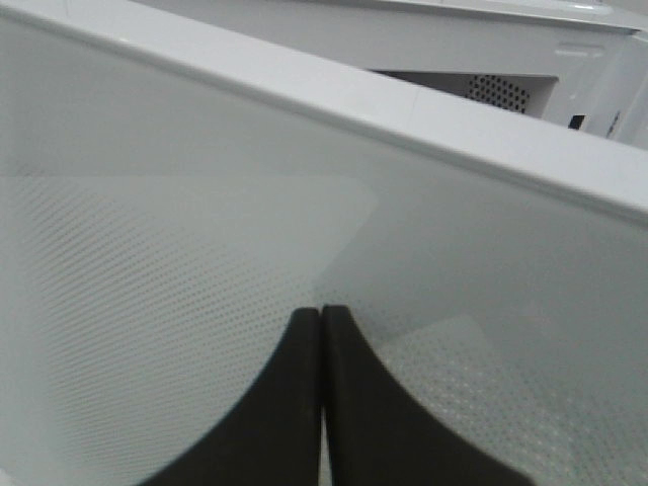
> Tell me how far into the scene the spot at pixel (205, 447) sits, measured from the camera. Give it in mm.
67
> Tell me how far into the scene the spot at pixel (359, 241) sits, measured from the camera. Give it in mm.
111
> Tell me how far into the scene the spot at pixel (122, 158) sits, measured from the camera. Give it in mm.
126
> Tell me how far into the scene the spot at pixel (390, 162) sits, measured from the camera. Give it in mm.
100
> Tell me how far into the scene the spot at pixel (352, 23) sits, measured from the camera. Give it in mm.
197
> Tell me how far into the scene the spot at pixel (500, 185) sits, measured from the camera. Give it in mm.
94
